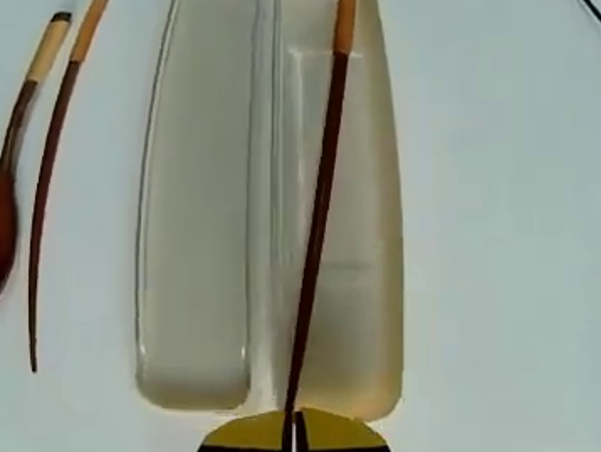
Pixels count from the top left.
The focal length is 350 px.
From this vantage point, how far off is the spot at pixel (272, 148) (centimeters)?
16.1

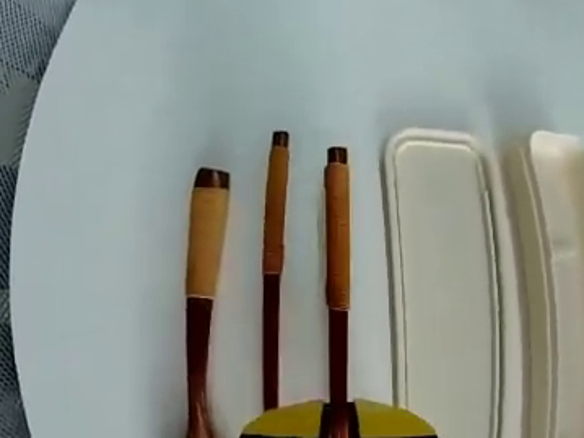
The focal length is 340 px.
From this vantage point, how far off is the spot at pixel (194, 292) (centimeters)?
13.5

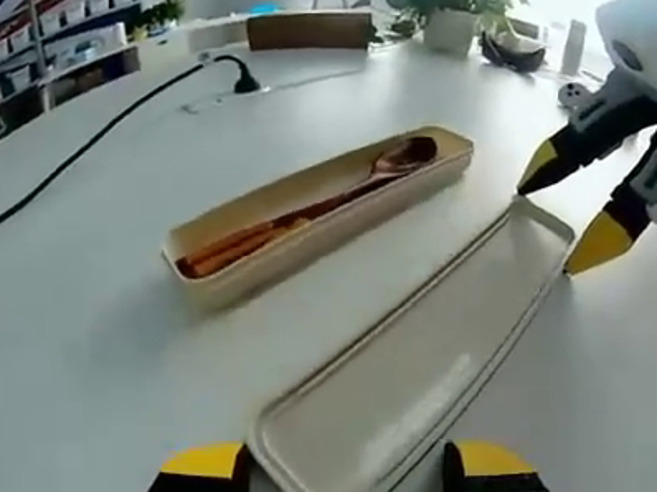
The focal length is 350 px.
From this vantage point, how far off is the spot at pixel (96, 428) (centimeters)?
11.8

